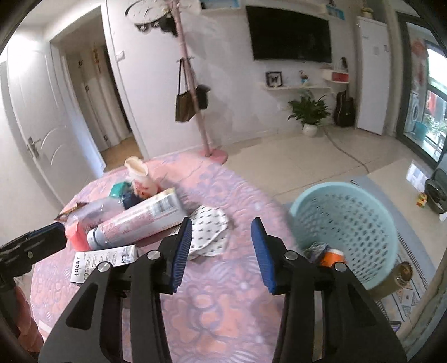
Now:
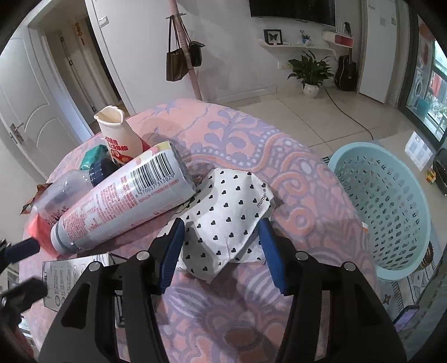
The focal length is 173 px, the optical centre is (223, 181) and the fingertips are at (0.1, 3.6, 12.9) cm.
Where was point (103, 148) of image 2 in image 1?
[127, 184]
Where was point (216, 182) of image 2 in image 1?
[199, 212]
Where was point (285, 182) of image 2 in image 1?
[242, 214]
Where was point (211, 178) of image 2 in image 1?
[197, 210]
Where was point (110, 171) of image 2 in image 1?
[136, 200]
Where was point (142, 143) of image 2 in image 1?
[158, 186]
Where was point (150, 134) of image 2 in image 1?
[161, 178]
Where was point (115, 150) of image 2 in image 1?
[139, 189]
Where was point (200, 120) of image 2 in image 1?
[195, 172]
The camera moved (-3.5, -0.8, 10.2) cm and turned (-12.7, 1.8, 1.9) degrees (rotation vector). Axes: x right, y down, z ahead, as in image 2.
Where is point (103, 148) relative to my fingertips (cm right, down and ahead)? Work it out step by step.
Match in image 1: (127, 184)
Lens distortion: too large to triangulate
Estimated depth: about 20.4 cm
Right of the camera: about -17.5 cm
Down from the camera: about -4.9 cm
From the fingertips = (right, down, depth) - fingertips = (-17.5, -4.9, 20.4) - (0.1, 3.6, 12.9) = (-17.6, -8.5, 7.5) cm
Is that point where the fingertips would close? no
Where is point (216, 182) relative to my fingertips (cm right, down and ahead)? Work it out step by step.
Match in image 1: (199, 212)
Lens distortion: small
With the camera's turn undone = (199, 212) rotated by (12.7, -1.8, -1.9) degrees = (194, 174)
Parallax in x = 194 - 216 = -22 px
Pixels from centre = 194 - 223 = -29 px
Depth = (focal length * move right - pixels from centre * move ahead) / parallax = (173 * (-3.5) - (-29) * 10.2) / (-22) = (-605.5 - (-295.8)) / (-22) = -309.7 / (-22) = 14.1 cm
Right of the camera = (x - centre x) * depth / focal length = (216 - 223) * 14.1 / 173 = -0.6 cm
Down from the camera = (y - centre y) * depth / focal length = (182 - 181) * 14.1 / 173 = 0.1 cm
From the fingertips = (right, down, depth) - fingertips = (-0.6, 0.1, 14.1) - (0.1, 3.6, 12.9) = (-0.7, -3.5, 1.2) cm
Is that point where the fingertips would close? no
